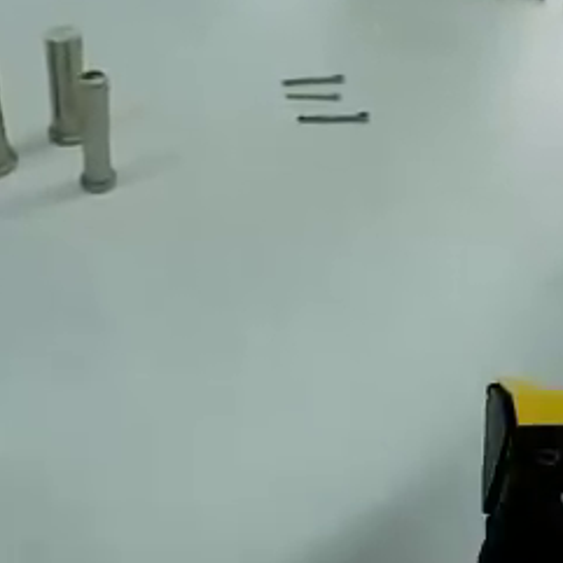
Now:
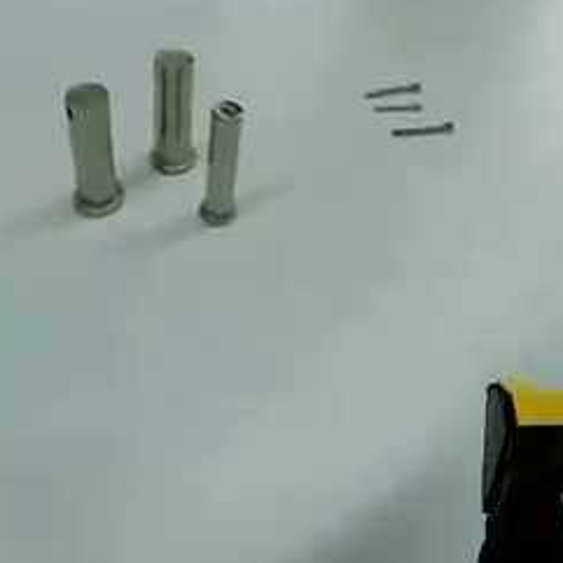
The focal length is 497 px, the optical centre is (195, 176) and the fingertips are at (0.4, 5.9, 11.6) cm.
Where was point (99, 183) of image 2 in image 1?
out of view
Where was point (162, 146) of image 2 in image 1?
[58, 119]
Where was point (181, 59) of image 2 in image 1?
[69, 36]
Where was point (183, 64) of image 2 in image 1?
[71, 40]
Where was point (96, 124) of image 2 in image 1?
out of view
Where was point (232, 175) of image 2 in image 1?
[106, 143]
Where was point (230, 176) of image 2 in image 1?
[104, 144]
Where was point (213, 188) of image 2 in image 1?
[89, 155]
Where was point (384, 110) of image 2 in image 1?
[297, 98]
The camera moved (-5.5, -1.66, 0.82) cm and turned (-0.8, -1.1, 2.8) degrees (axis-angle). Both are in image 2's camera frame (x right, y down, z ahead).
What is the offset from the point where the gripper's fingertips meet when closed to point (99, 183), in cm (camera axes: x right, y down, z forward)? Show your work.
Same point in image 1: out of view, so can't triangulate
Estimated depth: about 23.5 cm
Right of the camera = (x - centre x) * depth / focal length = (99 - 195) * 23.5 / 497 = -4.5 cm
Down from the camera = (y - centre y) * depth / focal length = (183 - 176) * 23.5 / 497 = 0.3 cm
Offset = (right, down, depth) - fingertips = (-4.5, 0.3, 23.5) - (0.4, 5.9, 11.6) = (-4.9, -5.6, 11.9) cm
Would the fingertips close on that exact spot? no
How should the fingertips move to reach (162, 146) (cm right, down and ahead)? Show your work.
Same point in image 1: (58, 119)
Lens distortion: small
Without the rotation = (58, 119) rotated by (0.8, 1.1, -2.8) degrees = (65, 119)
Parallax in x = 65 - 162 = -97 px
Pixels from centre = 65 - 195 = -130 px
Depth = (focal length * move right - pixels from centre * move ahead) / parallax = (497 * (-5.5) - (-130) * 0.82) / (-97) = (-2733.5 - (-106.6)) / (-97) = -2626.9 / (-97) = 27.1 cm
Right of the camera = (x - centre x) * depth / focal length = (162 - 195) * 27.1 / 497 = -1.8 cm
Down from the camera = (y - centre y) * depth / focal length = (146 - 176) * 27.1 / 497 = -1.6 cm
Offset = (right, down, depth) - fingertips = (-1.8, -1.6, 27.1) - (0.4, 5.9, 11.6) = (-2.2, -7.5, 15.5) cm
Would the fingertips close on that exact spot? no
